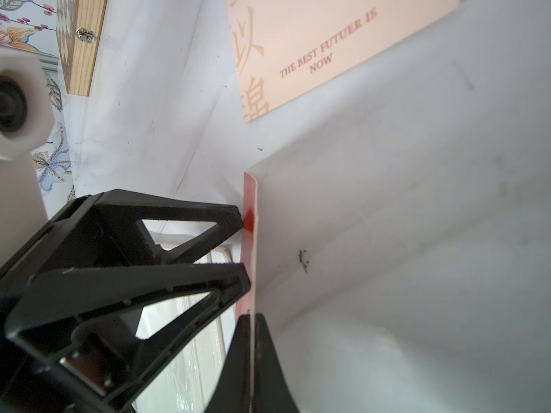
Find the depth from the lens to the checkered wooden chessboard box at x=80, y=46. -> 0.288 meters or so.
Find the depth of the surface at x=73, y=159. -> 0.527 meters or so.
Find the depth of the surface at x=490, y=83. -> 0.070 meters or so.
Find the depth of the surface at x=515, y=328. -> 0.075 meters or so.
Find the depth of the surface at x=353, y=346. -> 0.108 meters or so.
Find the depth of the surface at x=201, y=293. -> 0.089 meters or so.
